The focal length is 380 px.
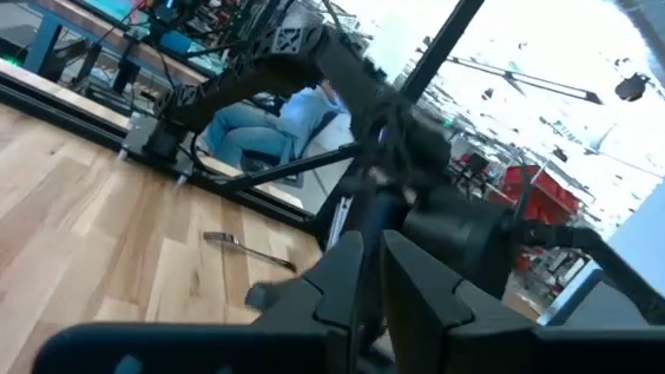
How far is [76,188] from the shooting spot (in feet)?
1.730

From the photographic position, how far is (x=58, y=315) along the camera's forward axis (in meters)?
0.355

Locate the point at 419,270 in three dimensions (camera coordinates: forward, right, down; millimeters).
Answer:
(78, 18, 17)

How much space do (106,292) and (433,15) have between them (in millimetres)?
4716

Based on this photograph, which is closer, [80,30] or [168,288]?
[168,288]

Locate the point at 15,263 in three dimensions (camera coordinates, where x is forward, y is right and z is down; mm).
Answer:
(377, -309, 75)

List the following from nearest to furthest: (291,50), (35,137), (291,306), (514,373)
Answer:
1. (514,373)
2. (291,306)
3. (291,50)
4. (35,137)

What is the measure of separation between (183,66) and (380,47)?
11.109ft

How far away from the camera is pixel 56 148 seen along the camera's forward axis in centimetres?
58.2

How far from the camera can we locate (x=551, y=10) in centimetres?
350.3

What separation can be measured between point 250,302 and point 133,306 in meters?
0.152

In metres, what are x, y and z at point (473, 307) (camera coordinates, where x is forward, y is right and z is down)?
(0.063, 0.023, 0.020)

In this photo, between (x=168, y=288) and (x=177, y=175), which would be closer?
(x=168, y=288)

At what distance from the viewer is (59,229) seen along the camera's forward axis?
1.464 feet

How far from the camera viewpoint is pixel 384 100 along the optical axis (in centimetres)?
31.6

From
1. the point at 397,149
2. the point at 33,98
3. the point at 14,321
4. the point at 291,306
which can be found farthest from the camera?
the point at 33,98

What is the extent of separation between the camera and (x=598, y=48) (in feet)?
11.636

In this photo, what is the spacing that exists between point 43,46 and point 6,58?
51.9cm

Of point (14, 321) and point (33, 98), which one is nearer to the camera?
point (14, 321)

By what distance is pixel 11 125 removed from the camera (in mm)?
563

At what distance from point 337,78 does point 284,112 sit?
179.0 centimetres

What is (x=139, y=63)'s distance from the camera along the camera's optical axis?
154.7cm

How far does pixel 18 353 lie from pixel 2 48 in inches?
81.10
